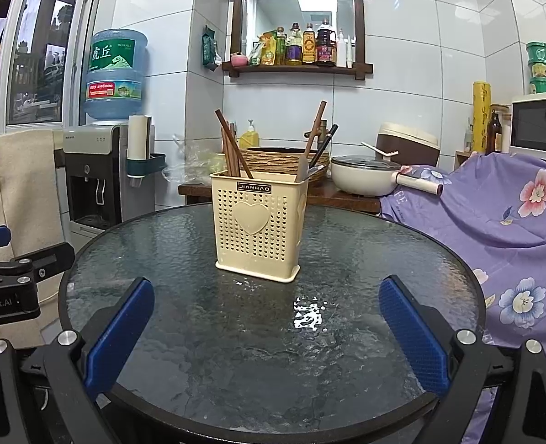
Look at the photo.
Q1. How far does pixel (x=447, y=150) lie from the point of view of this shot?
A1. 124.4 centimeters

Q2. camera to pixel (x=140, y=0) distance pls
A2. 93.7 centimeters

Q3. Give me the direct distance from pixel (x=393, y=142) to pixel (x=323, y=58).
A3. 50.8 centimeters

